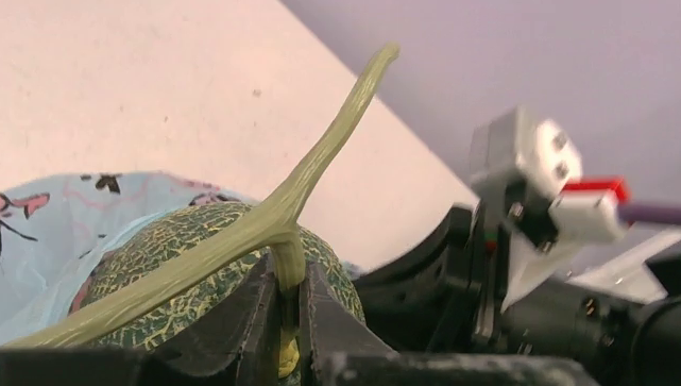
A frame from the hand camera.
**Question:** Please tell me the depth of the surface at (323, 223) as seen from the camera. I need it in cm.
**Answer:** approximately 51.6 cm

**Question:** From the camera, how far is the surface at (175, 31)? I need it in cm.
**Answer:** approximately 56.1 cm

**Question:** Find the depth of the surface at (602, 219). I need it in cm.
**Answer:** approximately 17.4 cm

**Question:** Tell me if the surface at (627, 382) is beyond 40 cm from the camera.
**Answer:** no

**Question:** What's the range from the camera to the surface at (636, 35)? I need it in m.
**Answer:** approximately 0.547 m

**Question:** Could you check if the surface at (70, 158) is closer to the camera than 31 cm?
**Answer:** no

